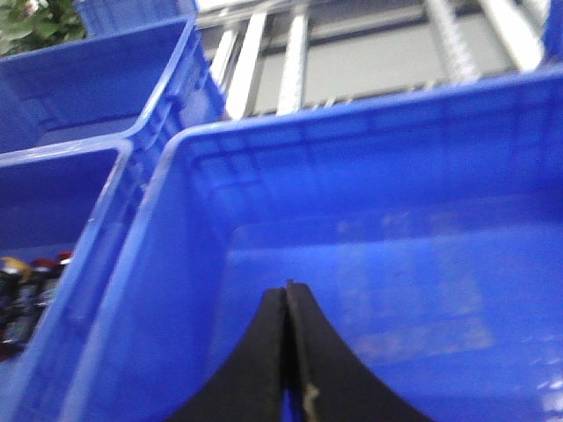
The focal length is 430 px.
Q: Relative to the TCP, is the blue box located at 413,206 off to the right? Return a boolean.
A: True
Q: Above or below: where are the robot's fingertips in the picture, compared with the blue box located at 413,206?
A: Below
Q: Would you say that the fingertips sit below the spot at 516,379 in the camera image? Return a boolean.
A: False
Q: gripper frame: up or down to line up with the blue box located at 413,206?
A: Down
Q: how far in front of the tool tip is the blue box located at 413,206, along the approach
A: About 385 mm
